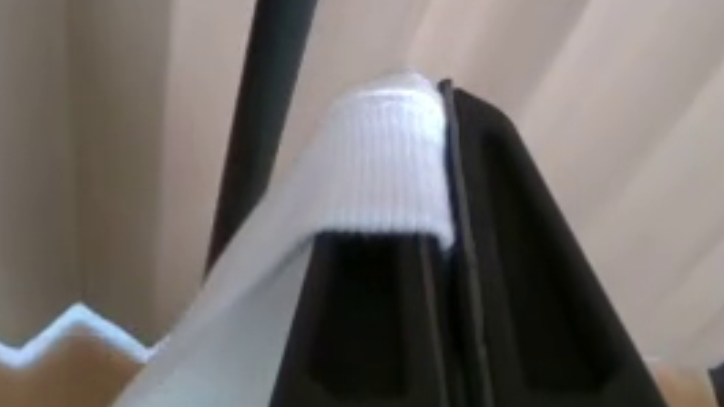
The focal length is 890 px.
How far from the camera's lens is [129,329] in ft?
4.278

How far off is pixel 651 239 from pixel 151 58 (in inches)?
27.42

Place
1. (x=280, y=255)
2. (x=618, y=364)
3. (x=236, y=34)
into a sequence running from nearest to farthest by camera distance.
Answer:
(x=618, y=364), (x=280, y=255), (x=236, y=34)

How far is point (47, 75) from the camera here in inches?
36.04

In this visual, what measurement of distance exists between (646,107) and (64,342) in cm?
88.7

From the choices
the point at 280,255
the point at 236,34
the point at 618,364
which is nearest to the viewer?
the point at 618,364

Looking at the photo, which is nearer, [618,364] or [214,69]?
[618,364]

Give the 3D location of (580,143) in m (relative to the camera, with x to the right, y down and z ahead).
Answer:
(0.249, -0.070, 1.013)

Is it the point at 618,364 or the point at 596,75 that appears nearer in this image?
the point at 618,364

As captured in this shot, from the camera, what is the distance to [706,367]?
4.944ft

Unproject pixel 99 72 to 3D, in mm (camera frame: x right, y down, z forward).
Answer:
(-269, -135, 903)

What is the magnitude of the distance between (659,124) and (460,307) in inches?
37.48

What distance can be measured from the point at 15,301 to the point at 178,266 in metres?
0.235

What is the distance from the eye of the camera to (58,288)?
4.097ft

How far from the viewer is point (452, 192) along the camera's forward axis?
4.27 inches

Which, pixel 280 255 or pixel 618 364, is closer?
pixel 618 364

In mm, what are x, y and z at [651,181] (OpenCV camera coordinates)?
(349, -28, 1074)

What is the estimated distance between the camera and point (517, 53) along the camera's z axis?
89.3 centimetres

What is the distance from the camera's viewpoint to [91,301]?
1.297m

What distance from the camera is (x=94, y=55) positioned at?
889mm

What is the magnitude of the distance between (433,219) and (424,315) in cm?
1.3

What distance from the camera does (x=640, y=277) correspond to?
1262 millimetres
